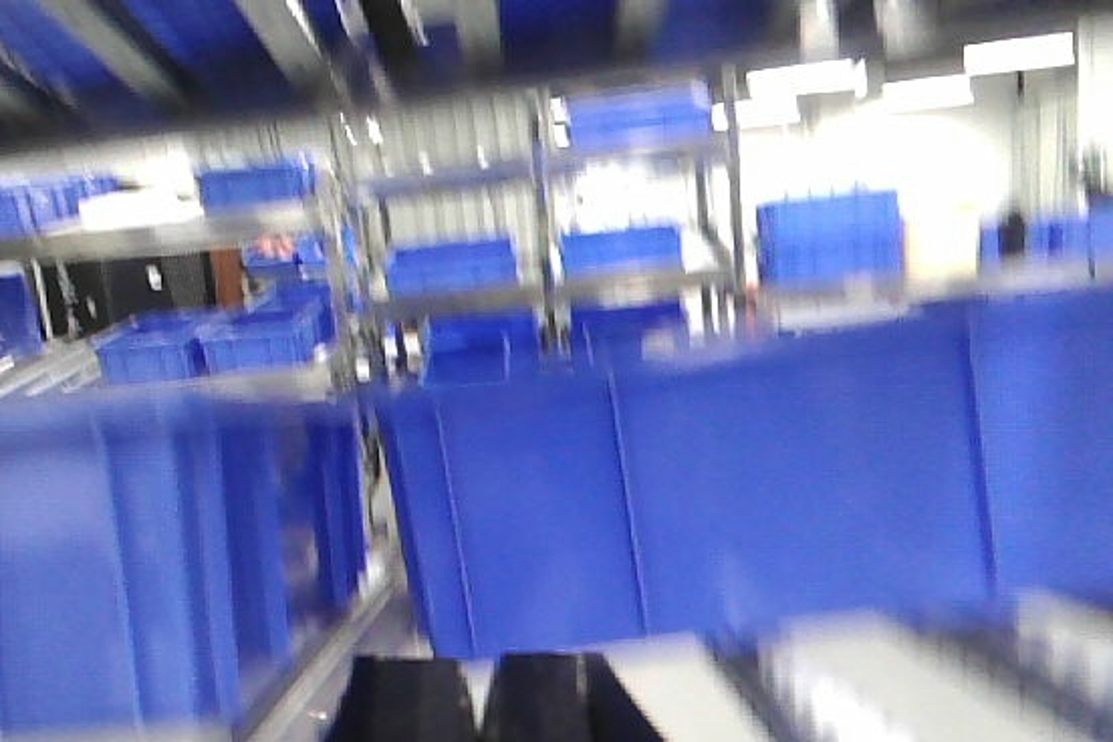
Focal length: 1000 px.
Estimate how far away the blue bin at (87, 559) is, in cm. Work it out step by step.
Actual size ≈ 14.7 cm
Edge pixels: (78, 398), (98, 726)
Size in the image = √((98 − 78)² + (726 − 398)²) = 329 px
Distance from the camera = focal length × actual size / size in the image = 1000 × 14.7 / 329 = 44.7 cm
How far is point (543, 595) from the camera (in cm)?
56.2
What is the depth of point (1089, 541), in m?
0.54
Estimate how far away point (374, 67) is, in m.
0.94
